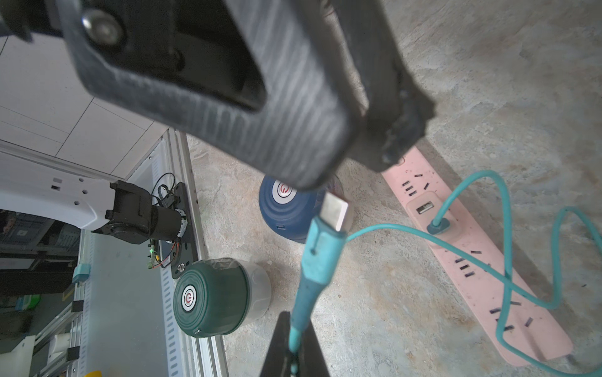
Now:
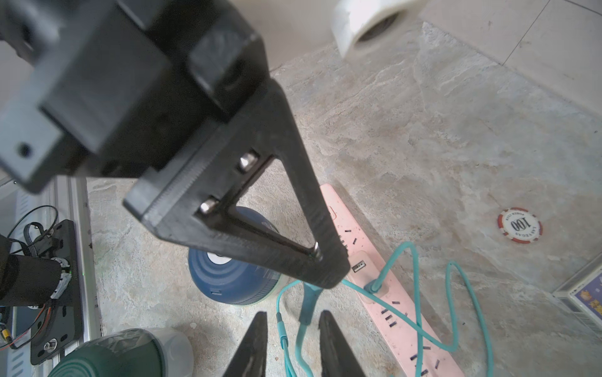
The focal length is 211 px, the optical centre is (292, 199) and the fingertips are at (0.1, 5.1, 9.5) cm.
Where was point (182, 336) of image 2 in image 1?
[262, 269]
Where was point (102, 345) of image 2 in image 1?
[207, 263]
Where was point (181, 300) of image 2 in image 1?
[260, 242]
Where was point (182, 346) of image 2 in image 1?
[262, 276]
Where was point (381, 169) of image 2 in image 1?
[472, 100]
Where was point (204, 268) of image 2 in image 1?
[271, 208]
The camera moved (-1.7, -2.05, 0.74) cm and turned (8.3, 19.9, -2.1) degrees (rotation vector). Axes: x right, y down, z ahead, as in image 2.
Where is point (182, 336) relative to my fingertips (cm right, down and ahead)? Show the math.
Match in image 1: (262, 269)
Lens distortion: small, but non-square pixels can throw off triangulation
Depth by eye: about 26.7 cm
Right of the camera: about -13.8 cm
Down from the camera: about 16.0 cm
Offset = (right, down, depth) - fingertips = (-13.8, 16.0, 26.7) - (0.1, 5.1, 9.5) = (-13.9, 10.9, 17.2) cm
Between the fingers? no
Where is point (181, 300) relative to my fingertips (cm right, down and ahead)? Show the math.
Match in image 1: (260, 242)
Lens distortion: small, but non-square pixels can throw off triangulation
Depth by eye: about 29.5 cm
Right of the camera: about -15.4 cm
Down from the camera: about 13.0 cm
Offset = (right, down, depth) - fingertips = (-15.4, 13.0, 29.5) - (0.1, 5.1, 9.5) = (-15.5, 7.9, 20.0) cm
Between the fingers? no
